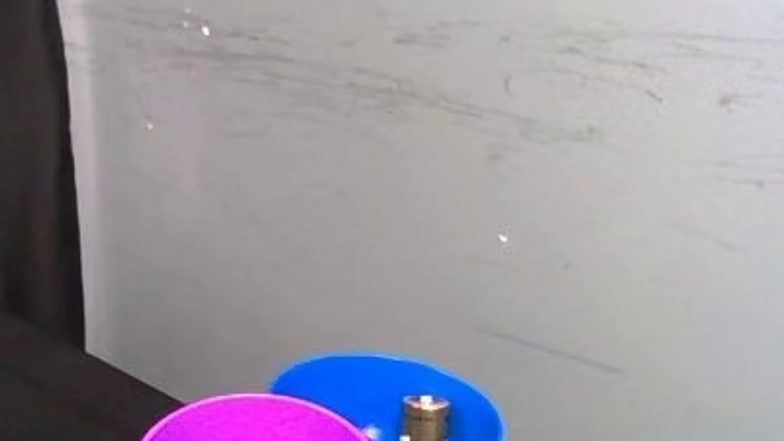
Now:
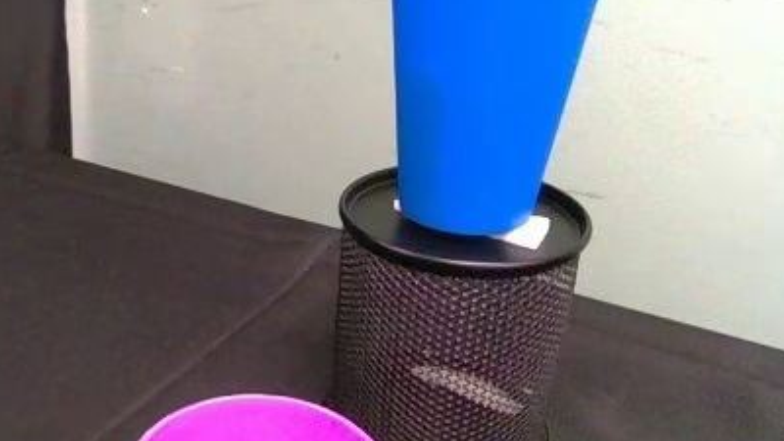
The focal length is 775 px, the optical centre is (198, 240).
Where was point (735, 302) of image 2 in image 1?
out of view
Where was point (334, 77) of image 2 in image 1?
[337, 214]
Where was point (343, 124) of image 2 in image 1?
[347, 262]
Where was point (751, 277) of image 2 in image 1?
out of view
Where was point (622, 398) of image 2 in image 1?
out of view
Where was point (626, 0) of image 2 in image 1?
[641, 172]
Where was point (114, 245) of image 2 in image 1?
out of view
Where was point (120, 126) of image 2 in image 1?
[128, 236]
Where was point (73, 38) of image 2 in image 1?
[81, 146]
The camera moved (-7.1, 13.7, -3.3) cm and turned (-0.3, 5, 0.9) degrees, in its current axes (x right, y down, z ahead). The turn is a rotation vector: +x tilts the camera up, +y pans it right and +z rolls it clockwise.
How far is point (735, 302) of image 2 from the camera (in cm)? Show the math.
Same point in image 1: out of view, so can't triangulate
Depth ≈ 64.4 cm
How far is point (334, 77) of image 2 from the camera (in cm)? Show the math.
Same point in image 1: (337, 214)
Lens distortion: small
With the camera's turn undone = (337, 214) rotated by (0.3, -5, -0.9) degrees = (268, 209)
Parallax in y = 209 - 77 = 132 px
Pixels from centre = 209 - 240 = -31 px
Depth = (focal length * move down - pixels from centre * move ahead) / parallax = (775 * 13.7 - (-31) * (-3.3)) / 132 = (10617.5 - 102.3) / 132 = 10515.2 / 132 = 79.7 cm
